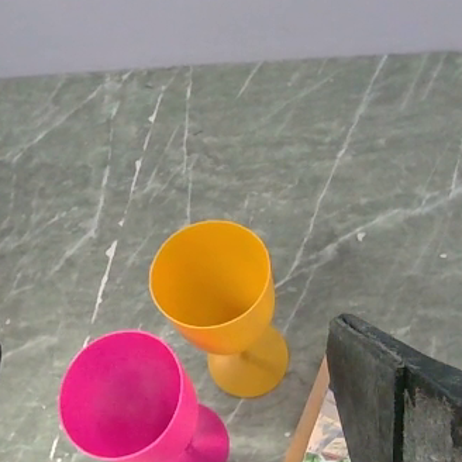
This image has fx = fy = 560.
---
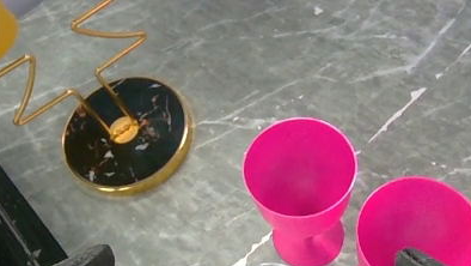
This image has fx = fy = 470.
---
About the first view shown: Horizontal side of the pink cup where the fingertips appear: right
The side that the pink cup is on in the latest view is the right.
